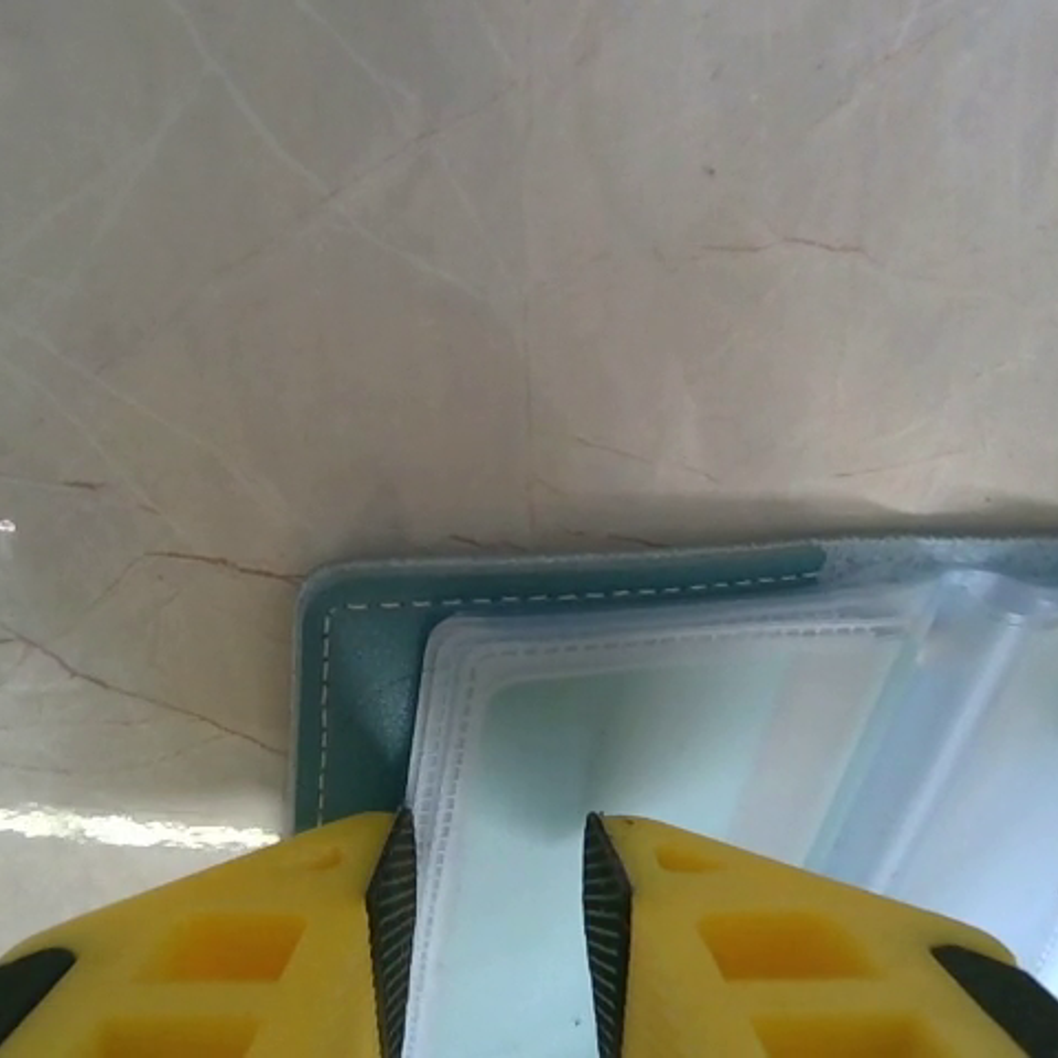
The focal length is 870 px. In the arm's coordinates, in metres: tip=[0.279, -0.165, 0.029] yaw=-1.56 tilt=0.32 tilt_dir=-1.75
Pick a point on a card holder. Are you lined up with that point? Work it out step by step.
Card holder: at (342, 664)
Spot straight below the gripper: (486, 823)
Gap right in the picture ≈ -0.013 m
Gap up in the picture ≈ 0.021 m
Picture right, in the arm's axes = (cos(yaw), sin(yaw)) = (cos(-1.56), sin(-1.56)) = (0.011, -1.000)
Picture up, in the arm's axes = (-sin(yaw), cos(yaw)) = (1.000, 0.011)
Move = gap right × picture right + gap up × picture up = -0.013 × (0.011, -1.000) + 0.021 × (1.000, 0.011) = (0.021, 0.013) m
New position = tip + move = (0.279, -0.165) + (0.021, 0.013) = (0.300, -0.152) m
Distance to move = √(0.021² + 0.013²) = 0.025 m
Lined up (within 0.02 m)? 0.025 ≥ 0.02, so no
